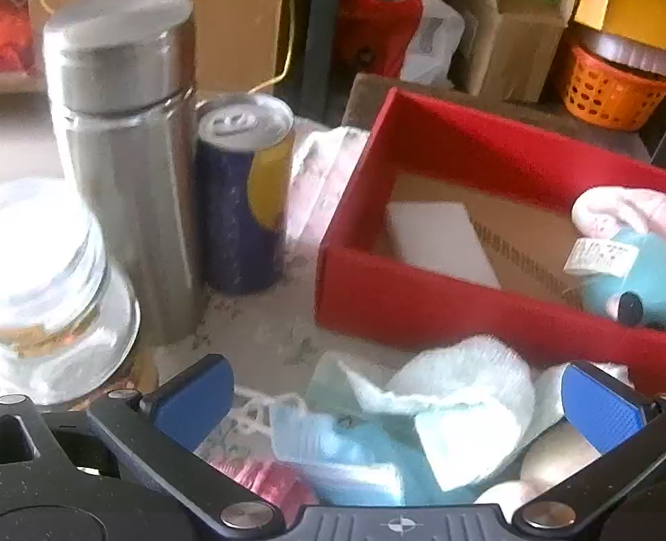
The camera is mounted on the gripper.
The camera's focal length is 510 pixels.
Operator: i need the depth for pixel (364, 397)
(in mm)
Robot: 238
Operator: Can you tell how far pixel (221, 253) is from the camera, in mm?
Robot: 284
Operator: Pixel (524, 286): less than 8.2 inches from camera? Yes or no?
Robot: no
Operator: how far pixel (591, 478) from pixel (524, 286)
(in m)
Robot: 0.294
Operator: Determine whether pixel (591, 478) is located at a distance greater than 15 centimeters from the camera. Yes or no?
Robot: no
